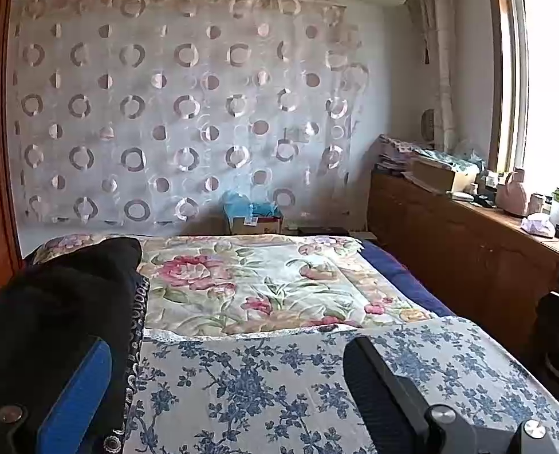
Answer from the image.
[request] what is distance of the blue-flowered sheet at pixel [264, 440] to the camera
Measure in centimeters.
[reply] roughly 30.7 centimeters
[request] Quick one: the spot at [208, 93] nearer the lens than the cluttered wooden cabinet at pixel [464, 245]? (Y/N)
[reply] N
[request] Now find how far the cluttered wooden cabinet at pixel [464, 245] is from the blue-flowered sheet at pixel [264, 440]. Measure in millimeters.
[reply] roughly 1673 millimeters
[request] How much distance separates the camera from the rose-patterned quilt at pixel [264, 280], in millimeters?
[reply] roughly 1248 millimeters
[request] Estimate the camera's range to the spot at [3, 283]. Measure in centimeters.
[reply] roughly 92.7 centimeters
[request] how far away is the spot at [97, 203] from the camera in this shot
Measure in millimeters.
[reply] roughly 1949 millimeters
